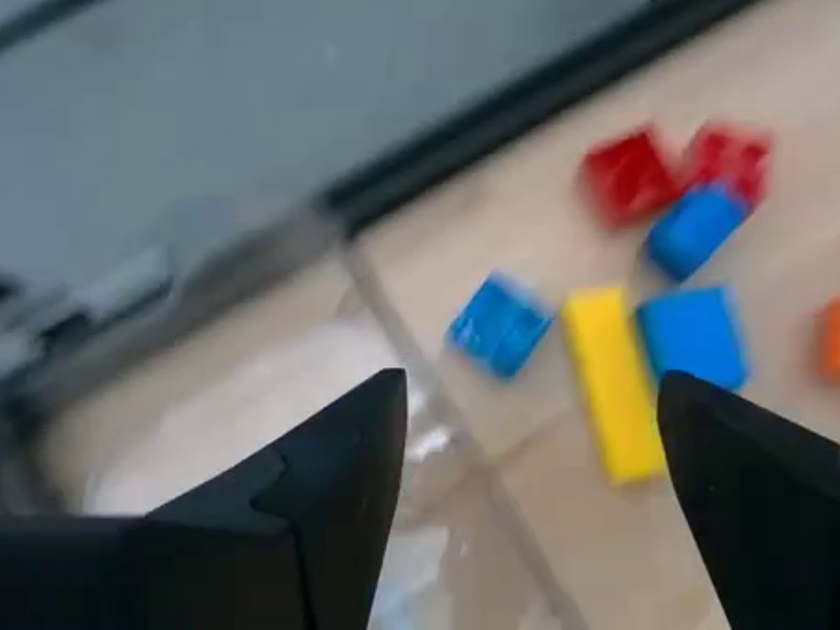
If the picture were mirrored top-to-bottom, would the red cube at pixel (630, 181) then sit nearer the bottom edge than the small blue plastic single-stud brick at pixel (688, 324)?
Yes
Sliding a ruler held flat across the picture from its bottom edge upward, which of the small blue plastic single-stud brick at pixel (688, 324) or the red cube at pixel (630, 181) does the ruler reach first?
The small blue plastic single-stud brick
